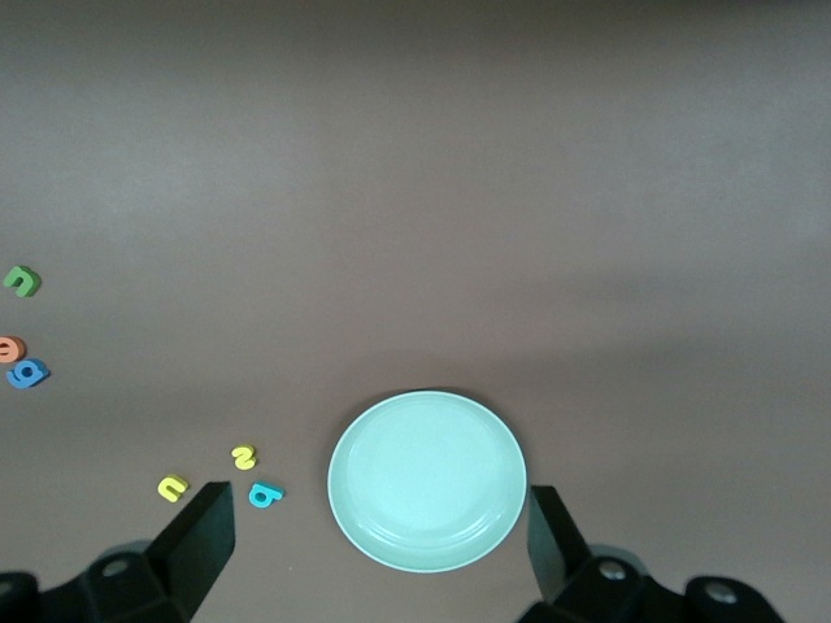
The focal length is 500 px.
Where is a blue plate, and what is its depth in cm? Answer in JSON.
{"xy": [429, 487], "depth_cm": 52.1}
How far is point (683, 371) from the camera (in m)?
0.507
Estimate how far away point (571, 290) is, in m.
0.490
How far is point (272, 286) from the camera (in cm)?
48.5
